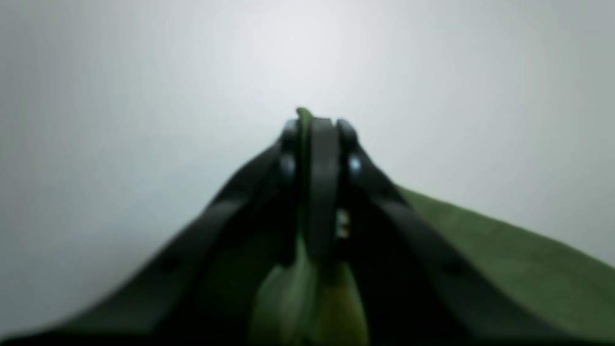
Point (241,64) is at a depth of 12.8 cm.
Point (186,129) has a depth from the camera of 12.6 cm.
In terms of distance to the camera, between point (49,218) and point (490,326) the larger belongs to point (49,218).
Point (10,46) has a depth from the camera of 11.9 cm.
